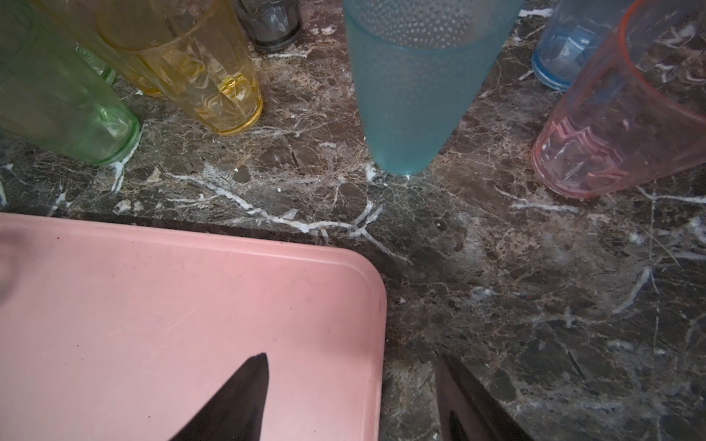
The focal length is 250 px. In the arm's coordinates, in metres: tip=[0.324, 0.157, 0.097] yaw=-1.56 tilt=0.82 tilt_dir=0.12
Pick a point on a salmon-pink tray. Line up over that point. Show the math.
Salmon-pink tray: pixel (138, 311)
Going straight down, the gripper lands at: (361, 349)
Error right in the image: about -0.174 m
Error up in the image: about 0.024 m
Image right, in the arm's axes = (cos(yaw), sin(yaw)) = (cos(-1.56), sin(-1.56)) = (0.011, -1.000)
Image up, in the arm's axes = (-sin(yaw), cos(yaw)) = (1.000, 0.011)
Move = error right * image right + error up * image up = -0.174 * (0.011, -1.000) + 0.024 * (1.000, 0.011) = (0.022, 0.174) m
New position = tip + move = (0.324, 0.157) + (0.022, 0.174) = (0.346, 0.331) m
Distance to move = sqrt(0.022^2 + 0.174^2) = 0.175 m
Lined up before the move (within 0.02 m)? 0.175 >= 0.02, so no
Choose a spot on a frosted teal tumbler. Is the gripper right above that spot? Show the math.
Frosted teal tumbler: pixel (423, 46)
Going straight down, the gripper lands at: (361, 349)
Error right in the image: about 0.034 m
Error up in the image: about 0.113 m
Image right, in the arm's axes = (cos(yaw), sin(yaw)) = (cos(-1.56), sin(-1.56)) = (0.011, -1.000)
Image up, in the arm's axes = (-sin(yaw), cos(yaw)) = (1.000, 0.011)
Move = error right * image right + error up * image up = 0.034 * (0.011, -1.000) + 0.113 * (1.000, 0.011) = (0.113, -0.033) m
New position = tip + move = (0.324, 0.157) + (0.113, -0.033) = (0.437, 0.124) m
Distance to move = sqrt(0.113^2 + (-0.033)^2) = 0.118 m
Lined up (within 0.02 m)? 0.118 >= 0.02, so no
